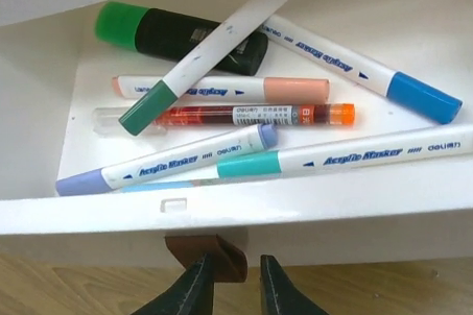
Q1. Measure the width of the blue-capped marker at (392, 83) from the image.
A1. Looks like 1.3 cm.

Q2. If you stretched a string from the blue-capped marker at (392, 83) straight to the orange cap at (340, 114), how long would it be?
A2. Best guess: 2.6 cm.

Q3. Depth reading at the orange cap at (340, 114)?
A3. Maybe 18.6 cm.

